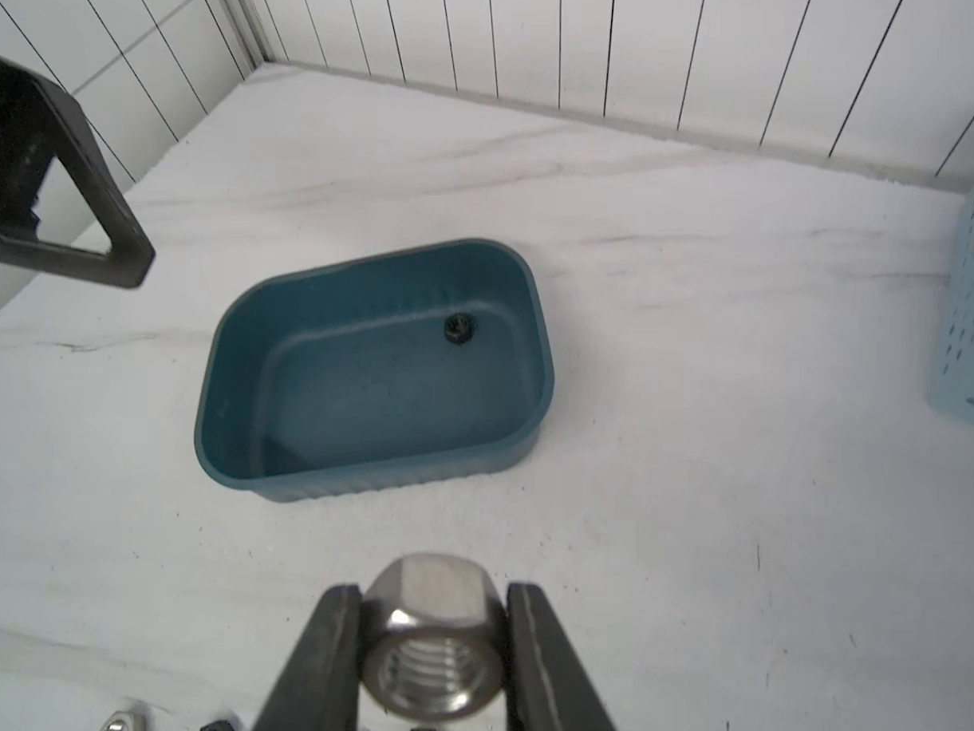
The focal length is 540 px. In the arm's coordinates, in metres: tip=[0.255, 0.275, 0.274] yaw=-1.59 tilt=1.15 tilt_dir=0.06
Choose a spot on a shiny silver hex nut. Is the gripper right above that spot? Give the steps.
Shiny silver hex nut: pixel (427, 659)
Where the gripper would land: (436, 616)
Gap right in the picture: about -0.002 m
Gap up in the picture: about -0.006 m
Picture right, in the arm's axes = (cos(yaw), sin(yaw)) = (cos(-1.59), sin(-1.59)) = (-0.019, -1.000)
Picture up, in the arm's axes = (-sin(yaw), cos(yaw)) = (1.000, -0.019)
Move = gap right * picture right + gap up * picture up = -0.002 * (-0.019, -1.000) + (-0.006) * (1.000, -0.019) = (-0.006, 0.002) m
Goal = tip + move = (0.255, 0.275) + (-0.006, 0.002) = (0.249, 0.277) m
Length of the move = sqrt((-0.006)^2 + 0.002^2) = 0.006 m
Lined up (within 0.02 m)? 0.006 < 0.02, so yes
